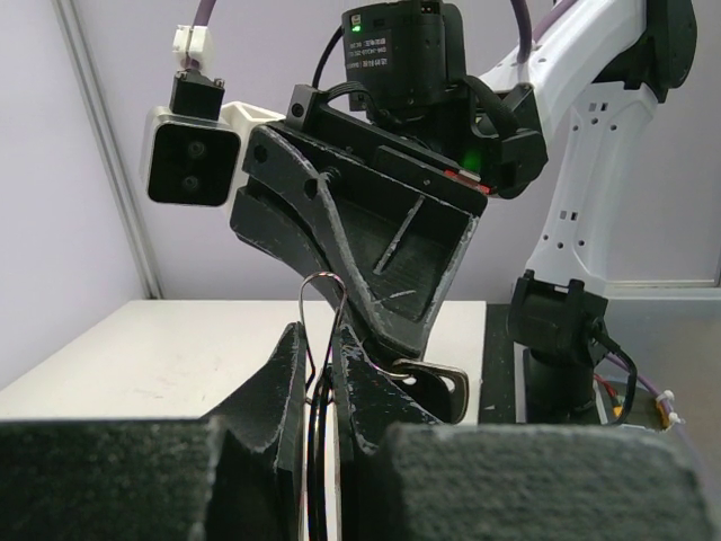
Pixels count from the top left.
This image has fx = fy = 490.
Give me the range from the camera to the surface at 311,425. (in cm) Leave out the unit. 9.1
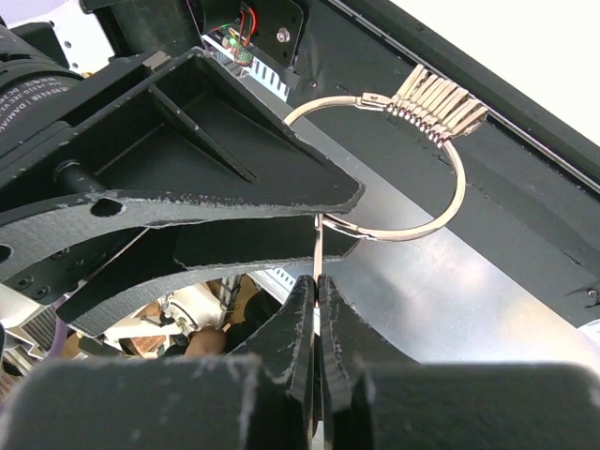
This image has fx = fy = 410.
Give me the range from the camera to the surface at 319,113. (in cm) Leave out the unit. 45.1
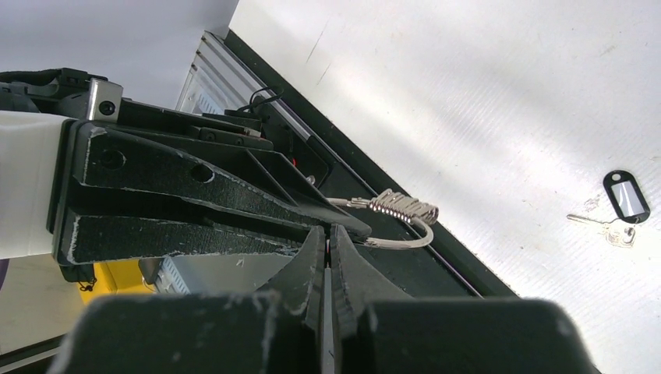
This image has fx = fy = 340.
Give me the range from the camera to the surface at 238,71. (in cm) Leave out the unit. 60.0
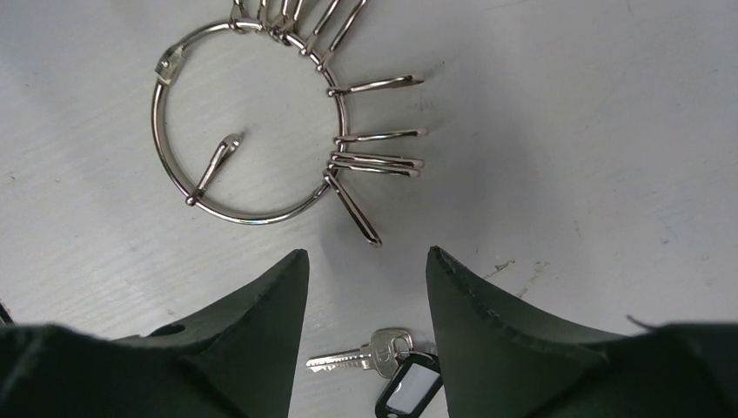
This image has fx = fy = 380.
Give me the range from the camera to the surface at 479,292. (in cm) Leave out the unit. 9.8
